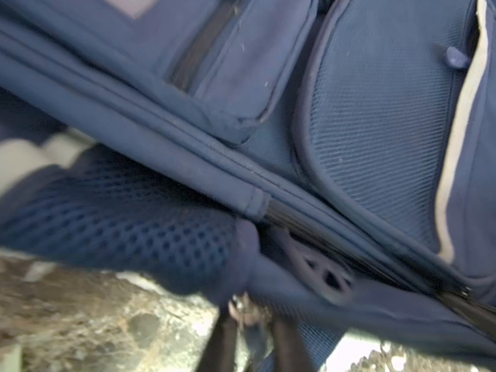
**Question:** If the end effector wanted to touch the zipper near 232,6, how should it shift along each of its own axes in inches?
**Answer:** 0.3 to the left, then 3.6 up, then 2.9 forward

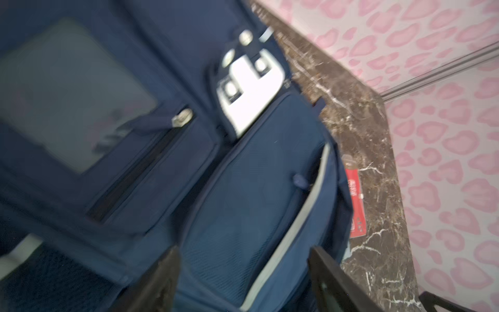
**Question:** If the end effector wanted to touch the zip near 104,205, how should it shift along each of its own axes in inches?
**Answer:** 3.9 to the left, then 0.1 up, then 1.5 forward

